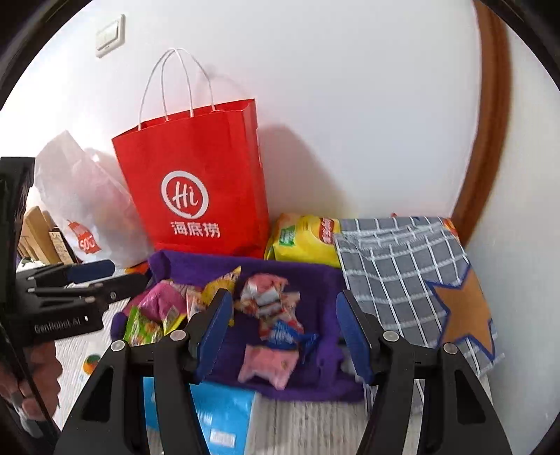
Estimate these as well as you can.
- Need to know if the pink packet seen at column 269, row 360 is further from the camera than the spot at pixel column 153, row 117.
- No
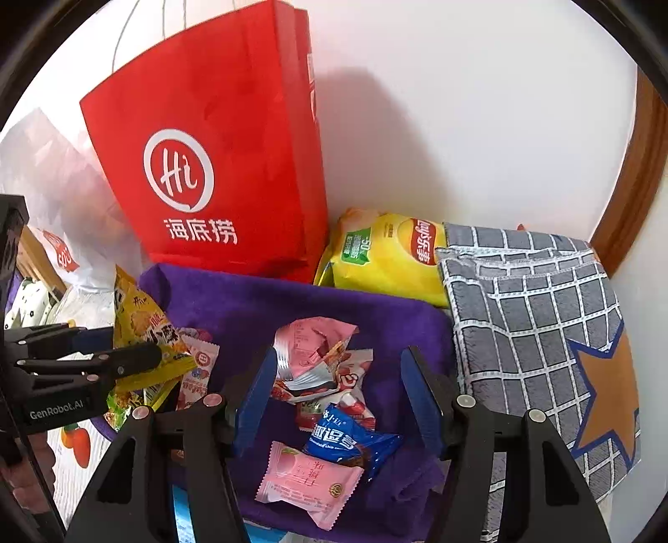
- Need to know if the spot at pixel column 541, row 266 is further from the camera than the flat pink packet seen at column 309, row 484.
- Yes
